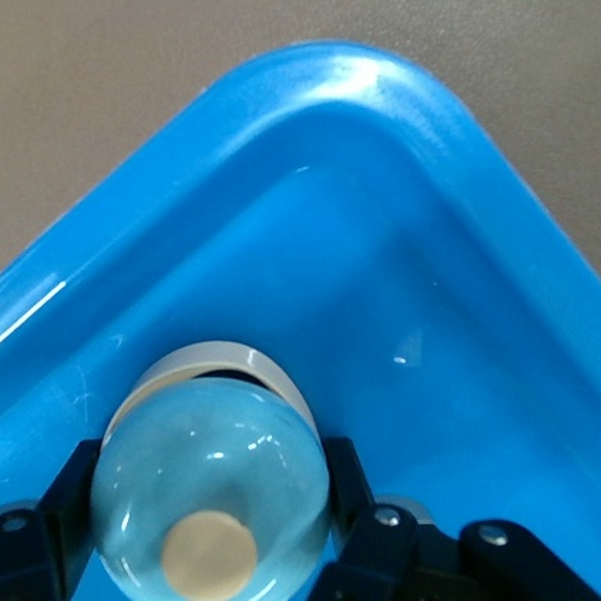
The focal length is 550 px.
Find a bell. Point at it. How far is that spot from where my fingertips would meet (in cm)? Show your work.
Where the fingertips would meet: pixel (214, 462), depth ≈ 16.4 cm
Bell: pixel (210, 487), depth ≈ 11.4 cm
Ahead = object depth - fingertip depth = 11.4 - 16.4 = -5.0 cm
Right of the fingertips ≈ 0.2 cm
Down from the fingertips ≈ -1.3 cm
Straight-line distance = √(ahead² + right² + down²) = √((-5.0)² + 0.2² + (-1.3)²) = 5.2 cm
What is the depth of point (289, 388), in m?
0.142
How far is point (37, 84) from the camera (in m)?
0.148
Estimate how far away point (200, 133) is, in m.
0.112
